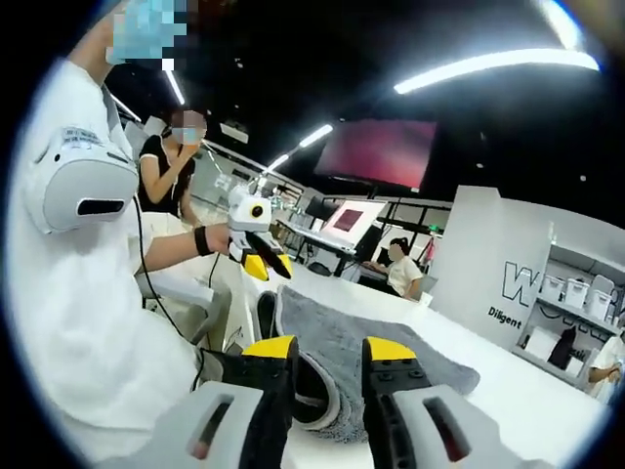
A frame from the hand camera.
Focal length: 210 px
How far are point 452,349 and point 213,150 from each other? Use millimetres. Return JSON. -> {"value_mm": 6126}
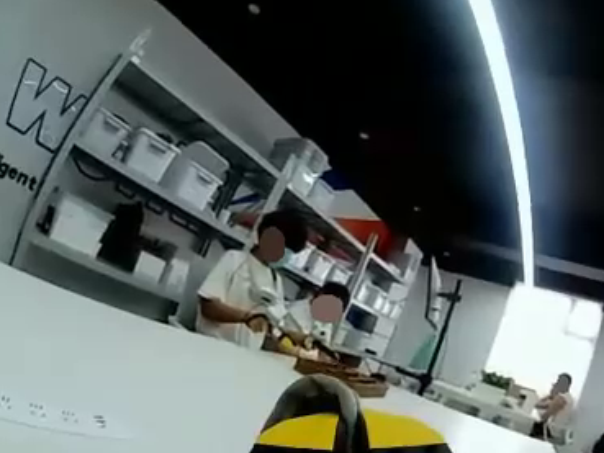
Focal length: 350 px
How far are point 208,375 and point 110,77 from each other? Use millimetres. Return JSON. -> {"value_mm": 1710}
